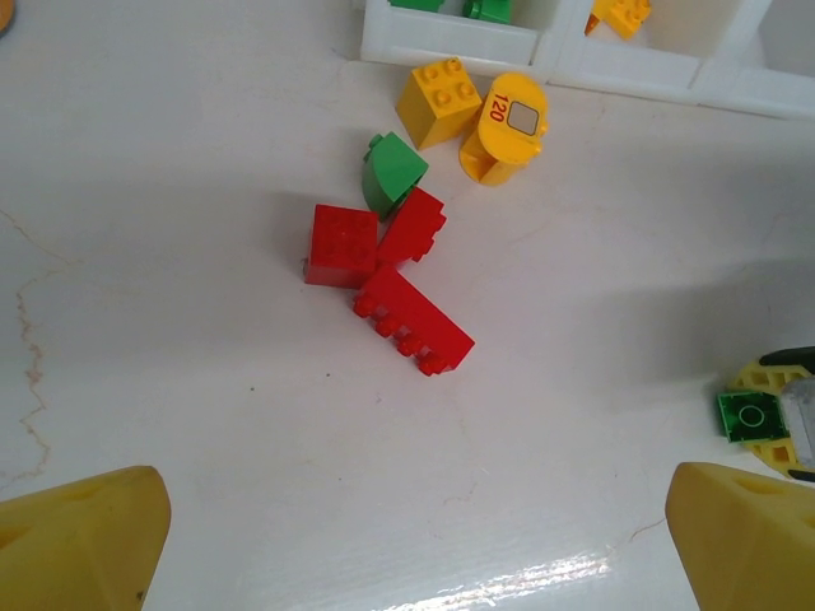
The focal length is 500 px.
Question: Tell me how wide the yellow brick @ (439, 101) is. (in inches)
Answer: About 1.9 in.

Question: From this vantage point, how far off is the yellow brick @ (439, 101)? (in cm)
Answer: About 27.4 cm from the camera.

